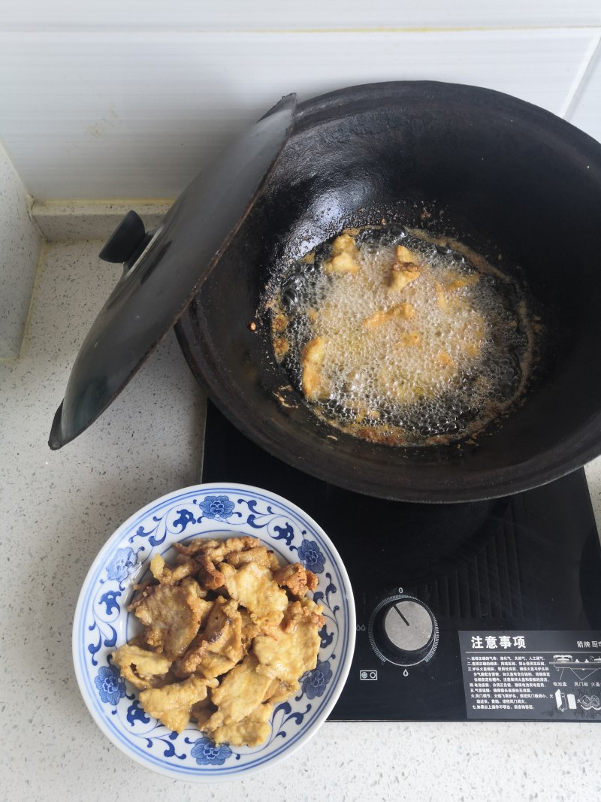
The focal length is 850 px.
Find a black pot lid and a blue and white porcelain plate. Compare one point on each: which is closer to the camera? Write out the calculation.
Black pot lid: pixel (166, 270), depth: about 53.7 cm
Blue and white porcelain plate: pixel (121, 627), depth: about 60.9 cm
Comparison: 53.7 < 60.9
Closer to the camera: black pot lid
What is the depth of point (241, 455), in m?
0.69
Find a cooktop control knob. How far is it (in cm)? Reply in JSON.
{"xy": [403, 631], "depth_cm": 62.9}
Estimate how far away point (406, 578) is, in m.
0.66
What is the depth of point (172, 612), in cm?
60.2
